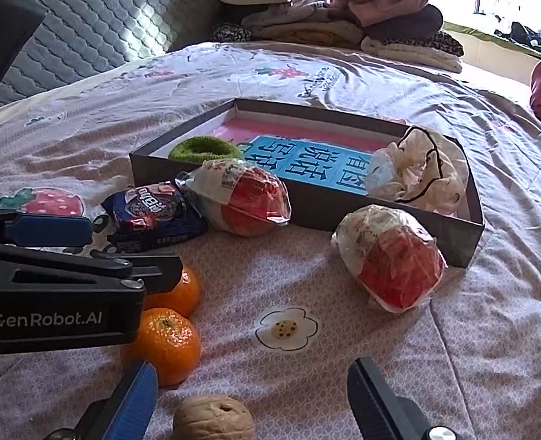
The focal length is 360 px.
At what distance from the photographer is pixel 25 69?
67.8 centimetres

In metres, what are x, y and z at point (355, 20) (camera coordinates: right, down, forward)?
(0.324, -0.770, 1.209)

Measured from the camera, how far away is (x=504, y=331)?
0.183 m

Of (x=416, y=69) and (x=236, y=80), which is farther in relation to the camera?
(x=416, y=69)

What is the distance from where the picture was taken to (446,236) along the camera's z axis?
24.1 cm

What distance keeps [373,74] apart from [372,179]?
0.618 meters

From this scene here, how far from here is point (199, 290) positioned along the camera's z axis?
0.203m

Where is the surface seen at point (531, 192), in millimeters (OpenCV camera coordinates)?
(328, -48, 371)

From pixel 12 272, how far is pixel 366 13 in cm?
137.5

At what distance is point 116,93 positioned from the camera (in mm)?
616

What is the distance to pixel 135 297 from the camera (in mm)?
105

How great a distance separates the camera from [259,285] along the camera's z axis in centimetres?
21.7

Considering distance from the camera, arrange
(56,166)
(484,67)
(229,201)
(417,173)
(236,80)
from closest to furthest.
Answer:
1. (229,201)
2. (417,173)
3. (56,166)
4. (236,80)
5. (484,67)

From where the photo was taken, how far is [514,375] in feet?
0.519

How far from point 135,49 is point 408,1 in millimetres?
951

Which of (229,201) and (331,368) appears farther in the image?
(229,201)

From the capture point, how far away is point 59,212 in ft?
0.901

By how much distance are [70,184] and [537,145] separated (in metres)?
0.731

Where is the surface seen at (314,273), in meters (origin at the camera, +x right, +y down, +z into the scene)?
(0.028, 0.033, 0.224)

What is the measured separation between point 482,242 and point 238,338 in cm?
21.8

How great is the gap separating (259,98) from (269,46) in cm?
54.5

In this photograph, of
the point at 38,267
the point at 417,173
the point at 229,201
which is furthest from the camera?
the point at 417,173

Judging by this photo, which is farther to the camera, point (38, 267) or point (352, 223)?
point (352, 223)
